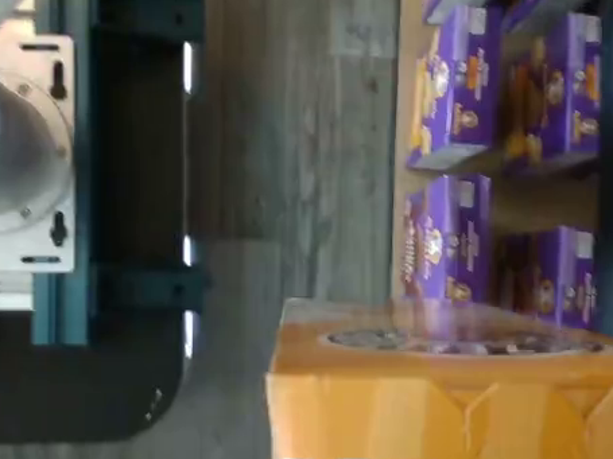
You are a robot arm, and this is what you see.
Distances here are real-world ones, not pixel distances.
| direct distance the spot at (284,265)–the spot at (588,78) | 44.2 cm. |
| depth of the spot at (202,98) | 107.6 cm. |
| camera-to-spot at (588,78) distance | 82.6 cm. |
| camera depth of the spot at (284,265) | 107.2 cm. |
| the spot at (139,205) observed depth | 73.9 cm. |
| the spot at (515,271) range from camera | 94.5 cm. |
